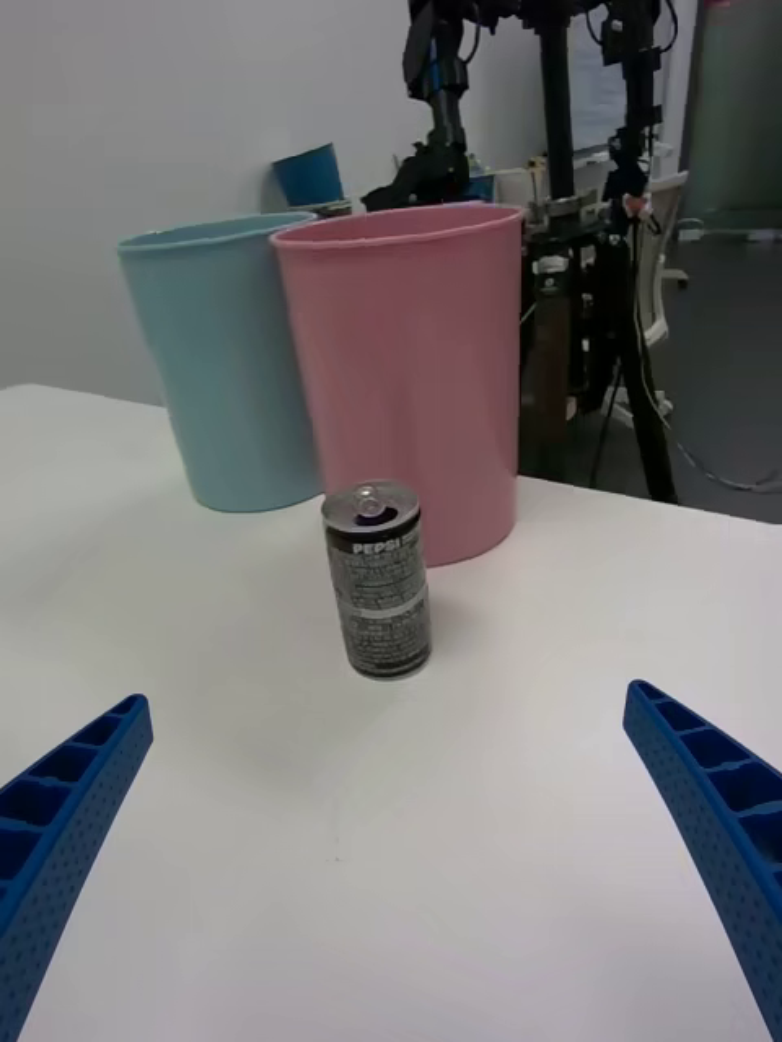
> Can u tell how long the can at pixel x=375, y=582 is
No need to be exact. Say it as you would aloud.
Eleven centimetres
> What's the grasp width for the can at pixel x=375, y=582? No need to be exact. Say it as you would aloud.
Five centimetres
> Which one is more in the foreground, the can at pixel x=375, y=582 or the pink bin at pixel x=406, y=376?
The can
